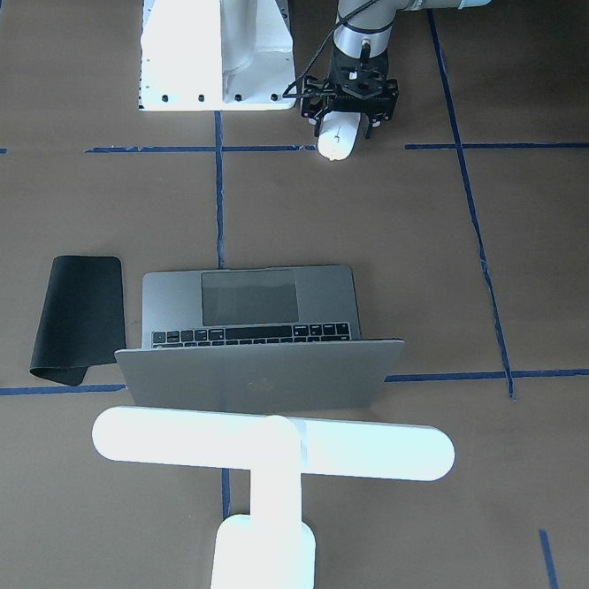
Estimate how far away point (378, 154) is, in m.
1.010
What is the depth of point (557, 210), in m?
0.976
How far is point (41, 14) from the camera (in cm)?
110.4
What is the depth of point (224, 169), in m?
0.976
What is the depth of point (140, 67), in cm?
105.8
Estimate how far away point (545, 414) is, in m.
0.841
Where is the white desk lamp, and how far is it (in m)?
(263, 564), 0.422 m
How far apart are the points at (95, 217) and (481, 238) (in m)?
0.599
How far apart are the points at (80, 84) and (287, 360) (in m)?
0.677
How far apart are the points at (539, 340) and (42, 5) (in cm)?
103.1
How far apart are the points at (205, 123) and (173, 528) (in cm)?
63.8
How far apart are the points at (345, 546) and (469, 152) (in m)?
0.659
